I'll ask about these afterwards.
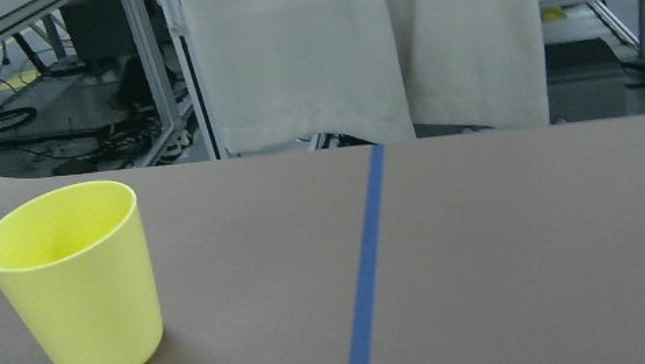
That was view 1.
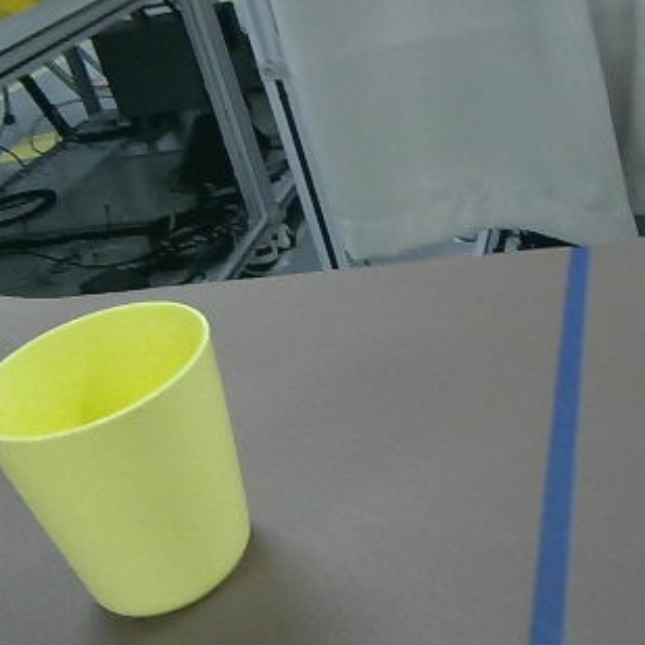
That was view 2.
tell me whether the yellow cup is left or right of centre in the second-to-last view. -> Left
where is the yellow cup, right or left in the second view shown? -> Left
